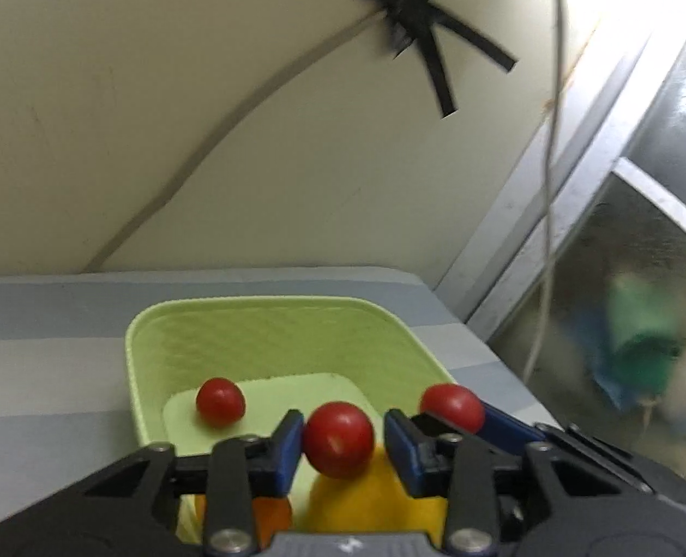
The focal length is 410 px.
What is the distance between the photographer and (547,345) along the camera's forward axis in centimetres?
48.0

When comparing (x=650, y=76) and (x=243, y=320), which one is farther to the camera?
(x=650, y=76)

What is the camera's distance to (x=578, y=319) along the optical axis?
0.45 m

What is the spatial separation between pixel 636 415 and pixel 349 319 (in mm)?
396

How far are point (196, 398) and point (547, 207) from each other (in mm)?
262

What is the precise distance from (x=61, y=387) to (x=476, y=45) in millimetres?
403

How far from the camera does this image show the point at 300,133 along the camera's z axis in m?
0.30

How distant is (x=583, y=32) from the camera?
0.35 m

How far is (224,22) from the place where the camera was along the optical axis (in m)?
0.21

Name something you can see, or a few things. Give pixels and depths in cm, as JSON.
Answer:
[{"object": "light green plastic basket", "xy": [253, 326], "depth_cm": 22.2}, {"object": "small round red tomato", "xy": [338, 439], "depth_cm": 13.0}]

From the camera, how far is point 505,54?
33.2 centimetres

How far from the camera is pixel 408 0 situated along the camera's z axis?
0.817 feet

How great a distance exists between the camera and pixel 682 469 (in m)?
0.32

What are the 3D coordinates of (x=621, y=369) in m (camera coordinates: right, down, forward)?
(0.337, 0.100, 0.400)

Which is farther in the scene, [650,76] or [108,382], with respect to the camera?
[650,76]

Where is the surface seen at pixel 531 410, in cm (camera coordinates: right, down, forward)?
(17.4, 11.8, 33.3)

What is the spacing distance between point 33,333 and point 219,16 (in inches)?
8.81

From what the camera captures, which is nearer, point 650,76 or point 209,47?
point 209,47
